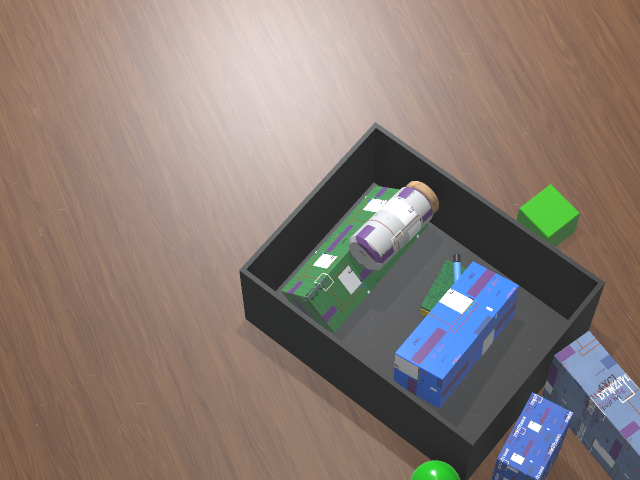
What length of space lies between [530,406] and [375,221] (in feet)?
1.133

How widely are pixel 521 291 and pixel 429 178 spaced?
0.224m

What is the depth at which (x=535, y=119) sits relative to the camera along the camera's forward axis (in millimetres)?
2579

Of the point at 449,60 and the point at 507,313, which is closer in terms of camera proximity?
the point at 507,313

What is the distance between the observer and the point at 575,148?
255.6 centimetres

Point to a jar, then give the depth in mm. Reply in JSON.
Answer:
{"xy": [393, 225], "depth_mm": 2331}

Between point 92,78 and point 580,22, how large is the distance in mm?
779

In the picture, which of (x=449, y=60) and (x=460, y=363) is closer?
(x=460, y=363)

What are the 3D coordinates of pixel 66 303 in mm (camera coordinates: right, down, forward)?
(-373, 93, 2453)

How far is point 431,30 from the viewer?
104.41 inches

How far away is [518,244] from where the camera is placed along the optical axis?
92.56 inches

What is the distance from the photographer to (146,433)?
2.364 meters

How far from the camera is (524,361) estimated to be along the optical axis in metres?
2.402

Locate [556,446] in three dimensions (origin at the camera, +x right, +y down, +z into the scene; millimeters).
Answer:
(308, 269, 2173)

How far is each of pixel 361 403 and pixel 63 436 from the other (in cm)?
42.5

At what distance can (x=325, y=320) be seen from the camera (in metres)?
2.362

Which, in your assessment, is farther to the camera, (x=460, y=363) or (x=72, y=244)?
(x=72, y=244)

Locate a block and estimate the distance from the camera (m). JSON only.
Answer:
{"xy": [549, 216], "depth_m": 2.436}

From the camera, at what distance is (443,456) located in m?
2.292
